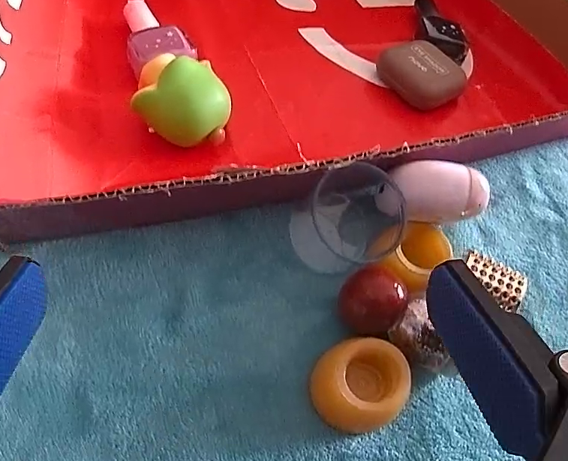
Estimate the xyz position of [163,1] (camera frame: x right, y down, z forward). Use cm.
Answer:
(-8.5, -16.1, 29.2)

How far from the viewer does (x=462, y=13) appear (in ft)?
1.085

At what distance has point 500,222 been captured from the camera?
0.223 m

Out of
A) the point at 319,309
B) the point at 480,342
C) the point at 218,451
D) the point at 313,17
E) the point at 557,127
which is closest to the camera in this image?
the point at 480,342

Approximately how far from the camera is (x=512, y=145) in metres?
0.237

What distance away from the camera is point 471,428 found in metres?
0.161

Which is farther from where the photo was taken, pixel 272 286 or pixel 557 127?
pixel 557 127

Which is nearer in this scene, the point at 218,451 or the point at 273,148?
the point at 218,451

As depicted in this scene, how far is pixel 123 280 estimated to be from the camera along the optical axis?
0.177m

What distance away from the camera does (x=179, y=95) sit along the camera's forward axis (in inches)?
7.65

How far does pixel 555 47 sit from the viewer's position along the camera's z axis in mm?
268

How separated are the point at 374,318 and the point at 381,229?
0.155 ft

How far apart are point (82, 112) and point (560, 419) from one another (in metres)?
0.227

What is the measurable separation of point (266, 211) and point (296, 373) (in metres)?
0.075

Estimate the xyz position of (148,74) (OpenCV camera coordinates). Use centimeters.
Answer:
(-6.3, -7.2, 20.1)

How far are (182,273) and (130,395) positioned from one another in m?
0.055

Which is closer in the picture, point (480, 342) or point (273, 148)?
point (480, 342)

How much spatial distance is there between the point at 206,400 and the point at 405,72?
20.2 centimetres

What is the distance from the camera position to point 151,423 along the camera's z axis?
5.82 inches

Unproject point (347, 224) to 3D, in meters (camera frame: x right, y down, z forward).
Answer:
(0.027, -0.002, 0.202)

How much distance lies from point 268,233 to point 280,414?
0.078m

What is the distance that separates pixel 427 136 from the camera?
246mm

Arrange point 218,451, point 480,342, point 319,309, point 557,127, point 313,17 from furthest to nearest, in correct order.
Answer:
point 313,17, point 557,127, point 319,309, point 218,451, point 480,342
